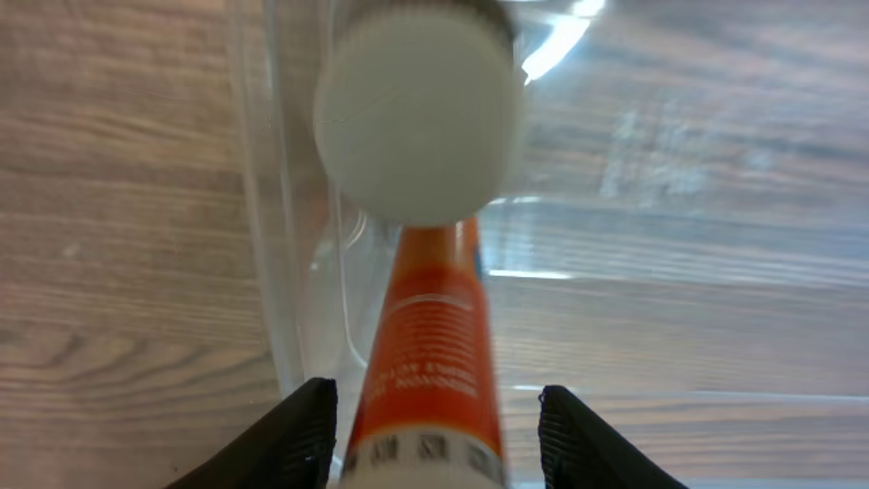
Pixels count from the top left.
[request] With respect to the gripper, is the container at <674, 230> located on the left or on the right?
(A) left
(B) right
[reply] B
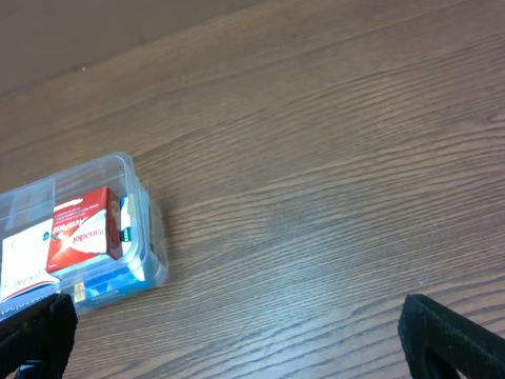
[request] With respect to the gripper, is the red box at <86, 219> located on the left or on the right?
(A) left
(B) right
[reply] A
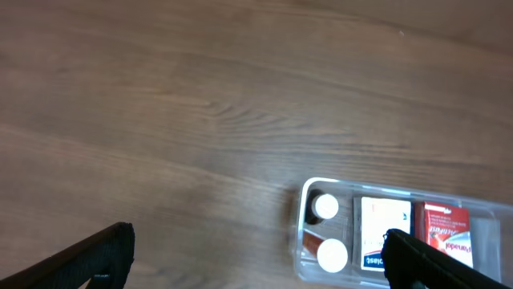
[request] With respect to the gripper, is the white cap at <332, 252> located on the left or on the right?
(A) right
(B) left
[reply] A
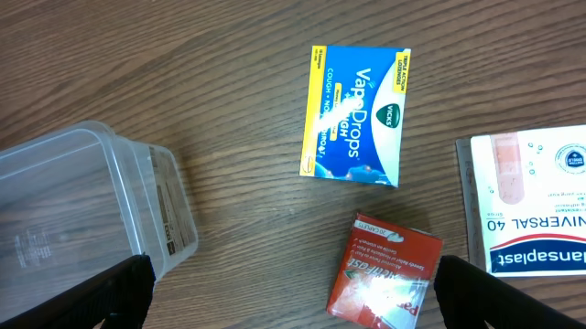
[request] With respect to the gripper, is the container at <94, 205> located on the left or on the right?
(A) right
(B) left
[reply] B
